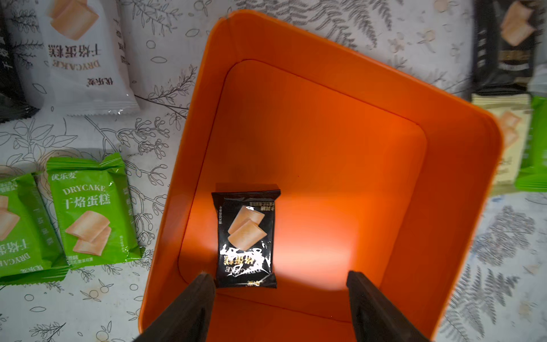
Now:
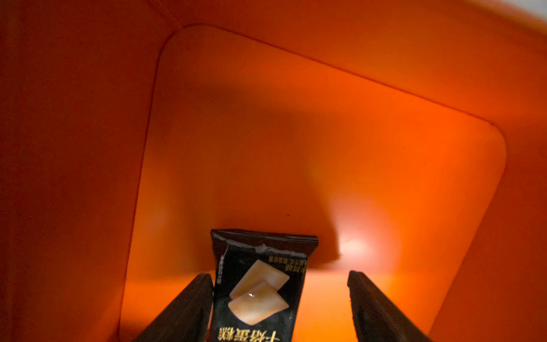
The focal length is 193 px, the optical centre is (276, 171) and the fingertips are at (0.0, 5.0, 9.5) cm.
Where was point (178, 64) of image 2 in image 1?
[235, 81]
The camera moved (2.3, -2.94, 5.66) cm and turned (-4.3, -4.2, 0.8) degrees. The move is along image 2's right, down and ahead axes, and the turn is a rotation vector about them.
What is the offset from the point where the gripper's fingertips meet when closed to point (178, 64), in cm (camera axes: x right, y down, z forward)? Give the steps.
Same point in image 1: (235, 81)
Lens distortion: small
Without the rotation = (235, 81) rotated by (4.3, 4.2, -0.8) degrees = (247, 65)
Disparity in x = 247 - 178 = 69 px
Pixels from centre = 247 - 276 = -29 px
Depth = (focal length * move right - pixels from centre * move ahead) / disparity = (193 * 2.3 - (-29) * 5.66) / 69 = (443.9 - (-164.14)) / 69 = 608.04 / 69 = 8.8 cm
Right of the camera: about -4.5 cm
Down from the camera: about -4.6 cm
Offset = (right, down, depth) - fingertips = (-4.5, -4.6, 8.8) - (0.0, 5.0, 9.5) = (-4.5, -9.6, -0.7) cm
If I closed now, would that point be between the fingertips? no
